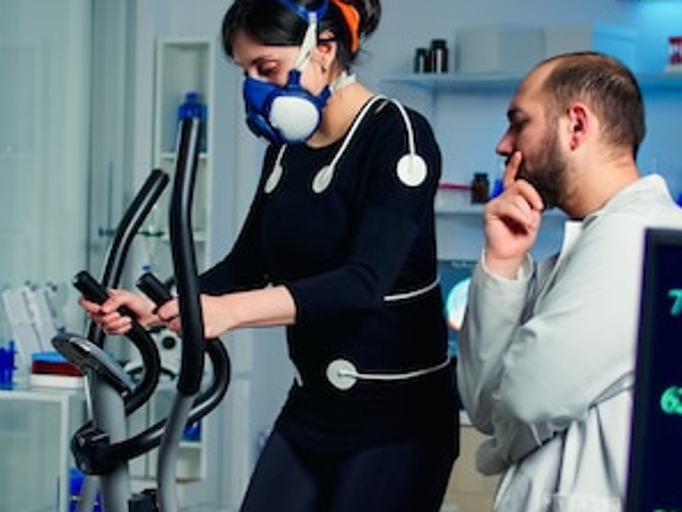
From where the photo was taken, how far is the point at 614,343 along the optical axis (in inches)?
92.0

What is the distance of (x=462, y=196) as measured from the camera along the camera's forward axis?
18.5 ft

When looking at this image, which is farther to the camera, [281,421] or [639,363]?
[281,421]

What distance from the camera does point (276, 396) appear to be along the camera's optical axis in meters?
5.82

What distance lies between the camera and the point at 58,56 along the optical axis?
538 cm

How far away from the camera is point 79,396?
459 cm

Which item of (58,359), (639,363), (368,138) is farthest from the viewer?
(58,359)

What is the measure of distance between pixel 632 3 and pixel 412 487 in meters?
3.23

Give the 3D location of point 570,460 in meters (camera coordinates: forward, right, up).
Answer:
(2.41, 0.30, -0.27)

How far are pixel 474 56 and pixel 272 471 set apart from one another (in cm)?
298

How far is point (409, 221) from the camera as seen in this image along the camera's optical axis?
2.68 meters

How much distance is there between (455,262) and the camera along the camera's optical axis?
226 inches

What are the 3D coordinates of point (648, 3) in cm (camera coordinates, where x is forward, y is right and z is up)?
(567, 94, 77)

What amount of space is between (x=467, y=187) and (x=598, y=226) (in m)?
3.26

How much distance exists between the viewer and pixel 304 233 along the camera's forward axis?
2798 mm

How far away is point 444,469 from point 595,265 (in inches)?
22.5

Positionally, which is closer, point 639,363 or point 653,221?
point 639,363

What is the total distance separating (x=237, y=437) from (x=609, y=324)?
321cm

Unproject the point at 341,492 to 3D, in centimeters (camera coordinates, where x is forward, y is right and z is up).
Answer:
(275, 0, -35)

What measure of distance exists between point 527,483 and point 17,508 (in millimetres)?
2975

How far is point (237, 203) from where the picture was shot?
559cm

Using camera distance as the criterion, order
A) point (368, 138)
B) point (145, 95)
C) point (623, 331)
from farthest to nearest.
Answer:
1. point (145, 95)
2. point (368, 138)
3. point (623, 331)

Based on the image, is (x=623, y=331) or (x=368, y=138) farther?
(x=368, y=138)
